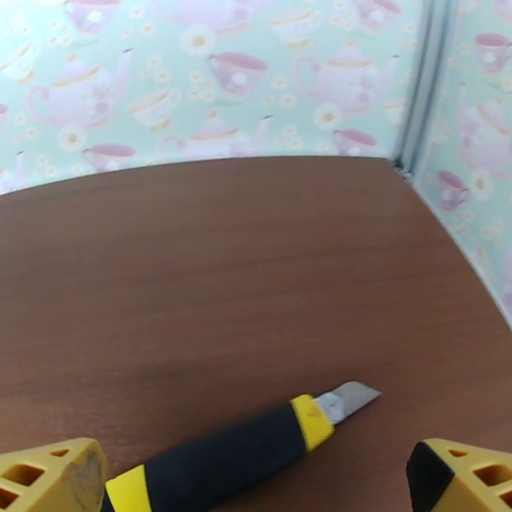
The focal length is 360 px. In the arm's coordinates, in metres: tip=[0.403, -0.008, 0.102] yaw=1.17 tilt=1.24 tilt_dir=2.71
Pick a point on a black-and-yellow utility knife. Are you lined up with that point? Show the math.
Black-and-yellow utility knife: pixel (249, 445)
Where the gripper would land, going straight down: (251, 500)
Gap right in the image ≈ -0.002 m
Gap up in the image ≈ 0.027 m
Image right, in the arm's axes = (cos(yaw), sin(yaw)) = (cos(1.17), sin(1.17)) = (0.390, 0.921)
Image up, in the arm's axes = (-sin(yaw), cos(yaw)) = (-0.921, 0.390)
Move = gap right × image right + gap up × image up = -0.002 × (0.390, 0.921) + 0.027 × (-0.921, 0.390) = (-0.026, 0.009) m
New position = tip + move = (0.403, -0.008) + (-0.026, 0.009) = (0.377, 0.001) m
Distance to move = √((-0.026)² + 0.009²) = 0.028 m
Lined up (within 0.02 m)? 0.028 ≥ 0.02, so no
